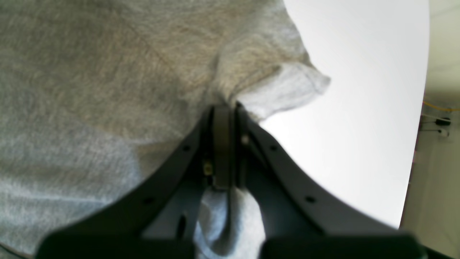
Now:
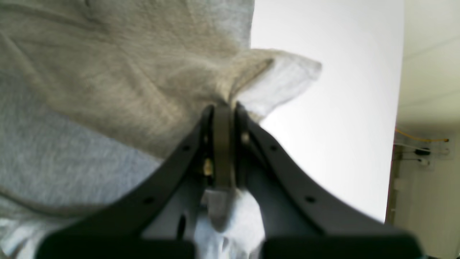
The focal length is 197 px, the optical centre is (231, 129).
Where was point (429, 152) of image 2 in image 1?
[449, 122]
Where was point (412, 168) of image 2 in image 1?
[431, 140]
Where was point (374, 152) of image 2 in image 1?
[392, 141]
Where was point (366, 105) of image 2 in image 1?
[384, 80]
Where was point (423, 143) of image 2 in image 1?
[443, 113]
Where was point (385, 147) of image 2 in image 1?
[407, 133]
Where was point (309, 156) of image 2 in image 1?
[307, 152]
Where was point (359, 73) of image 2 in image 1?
[376, 38]
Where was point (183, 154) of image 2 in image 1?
on the gripper
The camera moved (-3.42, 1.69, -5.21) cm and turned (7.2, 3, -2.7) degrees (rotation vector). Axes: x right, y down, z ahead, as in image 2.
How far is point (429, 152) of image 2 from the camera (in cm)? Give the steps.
Same point in image 1: (449, 122)
Lens distortion: too large to triangulate
Estimated depth ≈ 123.4 cm
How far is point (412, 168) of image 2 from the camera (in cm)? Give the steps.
Same point in image 1: (431, 140)
Lens distortion: small
Corrected for the turn = (431, 140) rotated by (-7.2, -3, 2.7) degrees = (413, 173)
Disparity in y = 173 − 168 = 5 px, too small to triangulate
Estimated depth ≈ 127.7 cm
